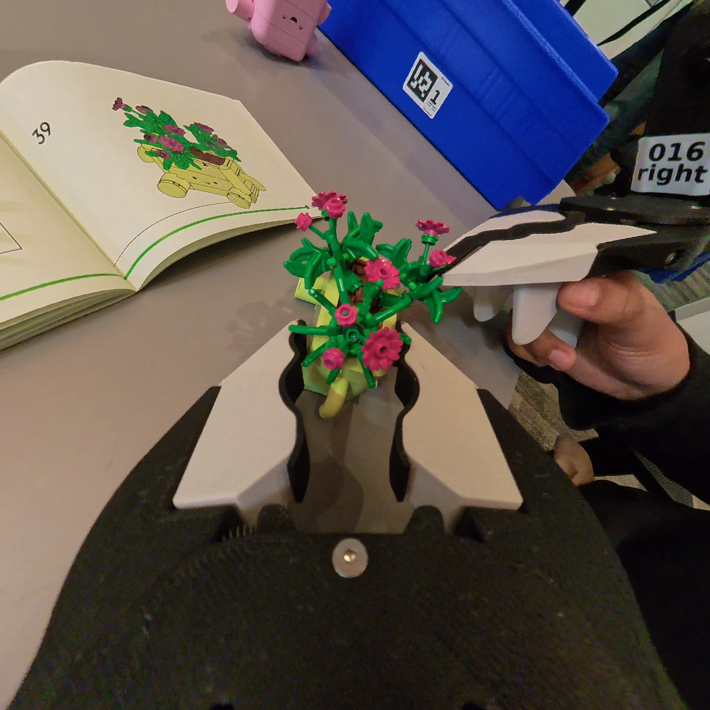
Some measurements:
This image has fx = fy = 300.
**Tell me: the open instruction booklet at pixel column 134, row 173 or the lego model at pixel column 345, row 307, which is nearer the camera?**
Checking the open instruction booklet at pixel column 134, row 173 against the lego model at pixel column 345, row 307, the one with less depth is the lego model.

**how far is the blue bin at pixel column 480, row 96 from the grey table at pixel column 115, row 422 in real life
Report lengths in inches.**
The grey table at pixel column 115, row 422 and the blue bin at pixel column 480, row 96 are 14 in apart.

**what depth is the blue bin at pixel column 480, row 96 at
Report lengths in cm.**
The depth of the blue bin at pixel column 480, row 96 is 26 cm.

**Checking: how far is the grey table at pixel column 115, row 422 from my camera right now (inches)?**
The range from the camera to the grey table at pixel column 115, row 422 is 5 in.

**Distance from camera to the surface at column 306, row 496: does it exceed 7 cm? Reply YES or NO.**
YES.

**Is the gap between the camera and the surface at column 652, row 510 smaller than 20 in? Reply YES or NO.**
YES.

